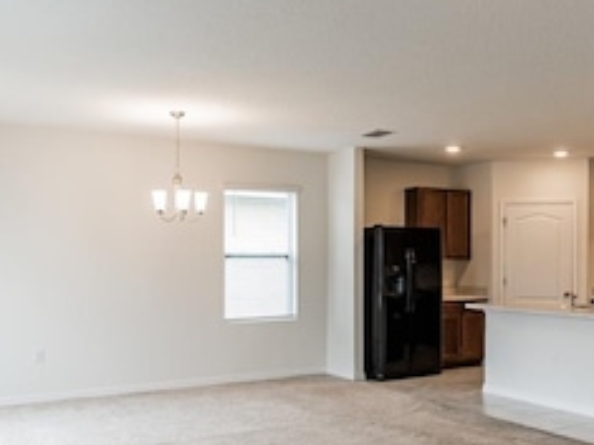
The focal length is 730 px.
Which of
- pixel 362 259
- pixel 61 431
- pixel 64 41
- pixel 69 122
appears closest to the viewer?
pixel 64 41

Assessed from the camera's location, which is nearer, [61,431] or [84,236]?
[61,431]

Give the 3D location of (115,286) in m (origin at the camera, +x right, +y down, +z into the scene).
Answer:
(-1.78, 0.66, 7.34)

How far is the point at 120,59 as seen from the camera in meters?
4.66

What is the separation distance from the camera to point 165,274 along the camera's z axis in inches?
299

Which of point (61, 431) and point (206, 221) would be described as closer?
point (61, 431)

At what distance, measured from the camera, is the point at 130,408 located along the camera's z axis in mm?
6559

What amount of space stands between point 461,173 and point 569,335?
12.7ft

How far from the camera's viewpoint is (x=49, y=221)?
23.1ft

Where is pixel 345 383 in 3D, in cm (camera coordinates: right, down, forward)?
(54, 177, 781)

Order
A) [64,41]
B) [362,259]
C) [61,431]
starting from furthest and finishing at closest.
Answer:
[362,259] → [61,431] → [64,41]

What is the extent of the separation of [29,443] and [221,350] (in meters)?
2.76

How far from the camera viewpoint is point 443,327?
8.79 m

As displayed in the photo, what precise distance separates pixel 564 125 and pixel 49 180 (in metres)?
4.84

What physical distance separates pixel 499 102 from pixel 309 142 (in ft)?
8.30

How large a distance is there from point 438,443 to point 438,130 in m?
3.11

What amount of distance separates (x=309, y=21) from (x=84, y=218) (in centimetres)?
406

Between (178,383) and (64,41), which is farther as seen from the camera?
(178,383)

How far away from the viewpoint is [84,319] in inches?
283

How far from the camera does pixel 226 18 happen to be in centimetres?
387

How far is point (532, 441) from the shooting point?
5.15m

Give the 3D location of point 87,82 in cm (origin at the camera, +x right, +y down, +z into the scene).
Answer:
(-143, -95, 523)

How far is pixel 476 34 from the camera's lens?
4.04 meters
